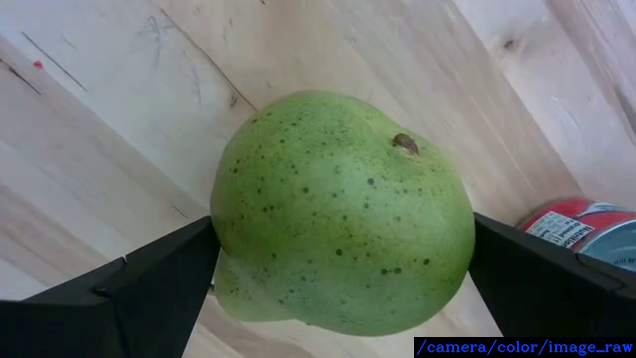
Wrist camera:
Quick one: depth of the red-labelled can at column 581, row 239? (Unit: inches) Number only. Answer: 5.3
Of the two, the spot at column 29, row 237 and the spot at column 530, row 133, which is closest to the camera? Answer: spot at column 29, row 237
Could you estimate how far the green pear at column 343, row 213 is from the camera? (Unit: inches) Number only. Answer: 3.0
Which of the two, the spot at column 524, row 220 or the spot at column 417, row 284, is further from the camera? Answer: spot at column 524, row 220
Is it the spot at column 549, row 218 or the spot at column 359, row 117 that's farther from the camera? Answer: spot at column 549, row 218
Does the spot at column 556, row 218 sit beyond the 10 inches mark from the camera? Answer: no
